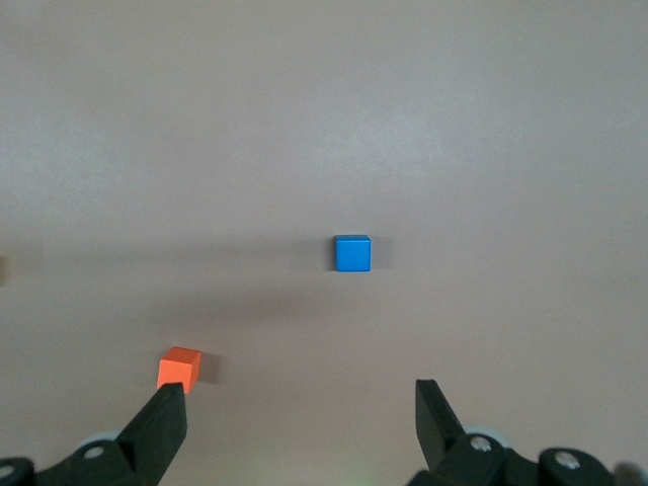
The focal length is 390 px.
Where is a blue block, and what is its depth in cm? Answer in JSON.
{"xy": [351, 247], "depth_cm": 57.1}
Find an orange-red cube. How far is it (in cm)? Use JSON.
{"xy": [180, 363], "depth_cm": 59.7}
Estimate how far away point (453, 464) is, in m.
0.100
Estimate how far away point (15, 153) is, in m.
0.593
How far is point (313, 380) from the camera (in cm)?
65.1
